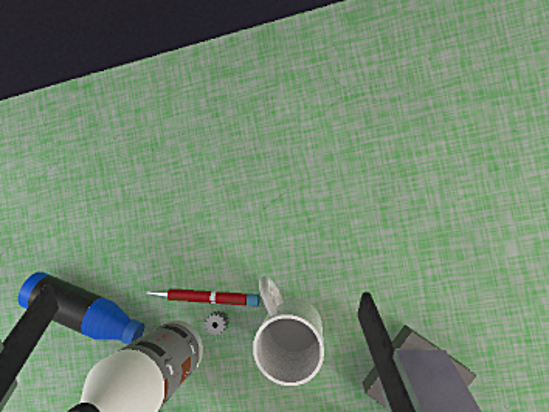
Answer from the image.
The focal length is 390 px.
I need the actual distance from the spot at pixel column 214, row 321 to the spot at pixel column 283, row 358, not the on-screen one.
approx. 88 millimeters
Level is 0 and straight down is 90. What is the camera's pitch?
approx. 83 deg
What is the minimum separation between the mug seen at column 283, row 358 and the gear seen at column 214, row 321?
approx. 44 millimeters
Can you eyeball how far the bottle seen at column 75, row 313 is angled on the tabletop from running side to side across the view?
approx. 19 deg
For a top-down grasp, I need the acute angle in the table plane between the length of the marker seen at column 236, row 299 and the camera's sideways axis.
approx. 2 deg
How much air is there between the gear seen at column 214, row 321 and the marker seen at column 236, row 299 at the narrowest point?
approx. 9 millimeters
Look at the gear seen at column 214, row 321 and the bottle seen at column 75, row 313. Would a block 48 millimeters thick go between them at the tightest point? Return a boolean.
true
